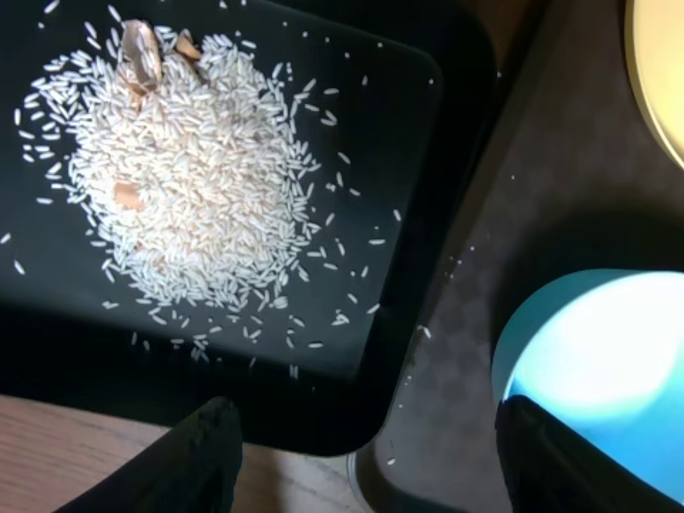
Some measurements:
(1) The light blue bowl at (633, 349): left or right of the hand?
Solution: Right, judging by the image.
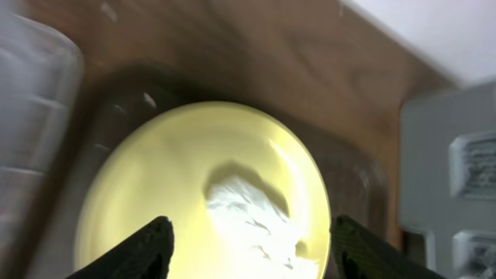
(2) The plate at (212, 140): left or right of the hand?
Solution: Left, judging by the image.
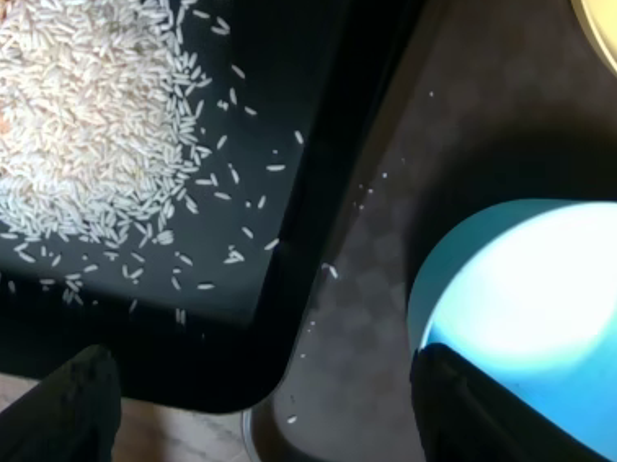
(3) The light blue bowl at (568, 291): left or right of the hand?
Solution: Right, judging by the image.
